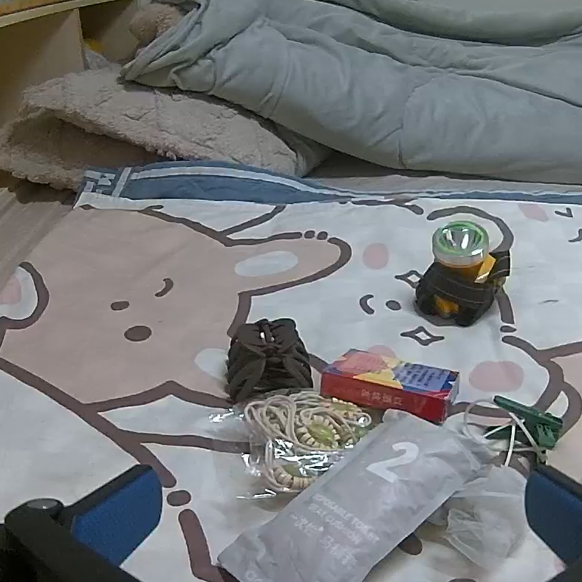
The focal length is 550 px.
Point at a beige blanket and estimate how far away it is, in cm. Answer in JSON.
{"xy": [123, 127], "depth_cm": 65.5}
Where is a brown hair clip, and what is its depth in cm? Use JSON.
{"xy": [268, 368], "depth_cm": 39.0}
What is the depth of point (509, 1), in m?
1.093
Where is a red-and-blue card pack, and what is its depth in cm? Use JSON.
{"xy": [390, 383], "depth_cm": 37.5}
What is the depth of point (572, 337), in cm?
46.0
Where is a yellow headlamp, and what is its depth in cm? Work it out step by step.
Position in the image: (464, 276)
Opposite edges: (448, 321), (480, 224)
Apparent span = √((480 − 448)² + (321 − 224)²) = 102 px
True span ≈ 9.3 cm
Depth = focal length × true span / apparent span = 550 × 9.3 / 102 = 50.1 cm
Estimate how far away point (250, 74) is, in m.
0.690
